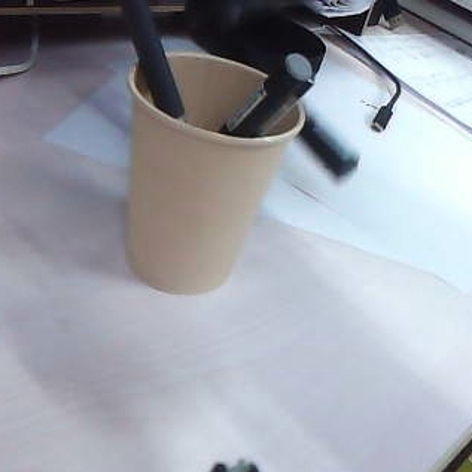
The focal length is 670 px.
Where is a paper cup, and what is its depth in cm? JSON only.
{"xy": [200, 180], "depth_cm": 27.2}
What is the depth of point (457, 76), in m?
0.685
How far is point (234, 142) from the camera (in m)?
0.260
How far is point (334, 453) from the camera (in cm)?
26.9
